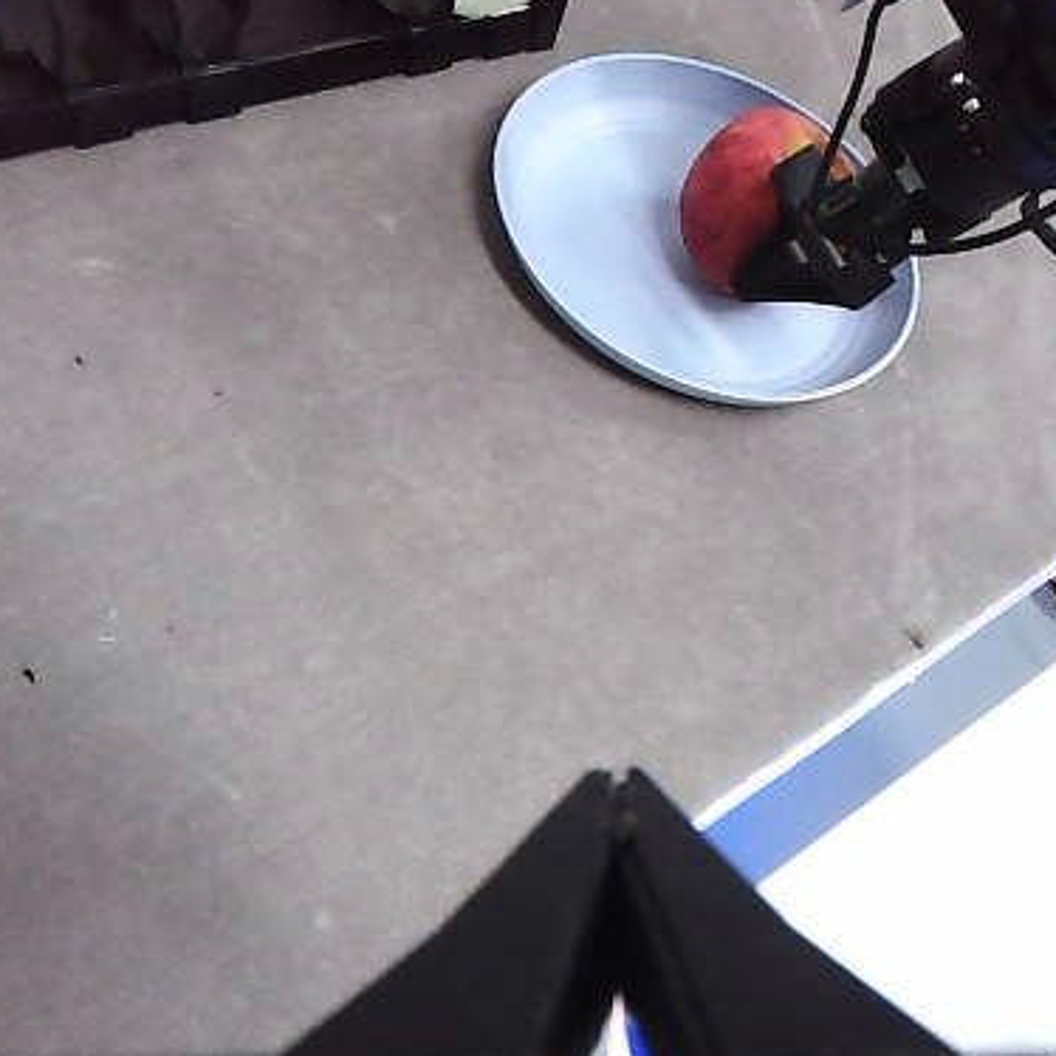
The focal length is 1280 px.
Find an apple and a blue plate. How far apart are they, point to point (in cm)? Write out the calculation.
Apple: pixel (727, 199), depth ≈ 52.2 cm
Blue plate: pixel (602, 139), depth ≈ 58.2 cm
Offset in the image plane ≈ 6.7 cm
Depth offset = 58.2 − 52.2 = 6.0 cm
Total distance = √(offset in the image plane² + depth offset²) = √(6.7² + 6.0²) = 9.0 cm
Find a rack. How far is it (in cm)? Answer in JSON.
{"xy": [100, 15], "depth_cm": 50.8}
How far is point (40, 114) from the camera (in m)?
0.478
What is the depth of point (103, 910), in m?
0.367
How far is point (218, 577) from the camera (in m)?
0.426
